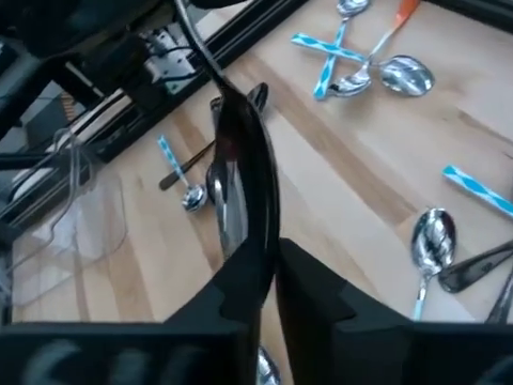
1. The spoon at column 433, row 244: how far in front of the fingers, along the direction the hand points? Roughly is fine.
roughly 16 cm
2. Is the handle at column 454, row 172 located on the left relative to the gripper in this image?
no
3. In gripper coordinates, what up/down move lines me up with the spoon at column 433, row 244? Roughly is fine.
down by 8 cm
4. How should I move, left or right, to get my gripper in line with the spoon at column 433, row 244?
right
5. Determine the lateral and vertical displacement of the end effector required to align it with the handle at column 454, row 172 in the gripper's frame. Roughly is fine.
right by 18 cm, down by 3 cm
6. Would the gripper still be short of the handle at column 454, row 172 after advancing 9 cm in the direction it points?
yes
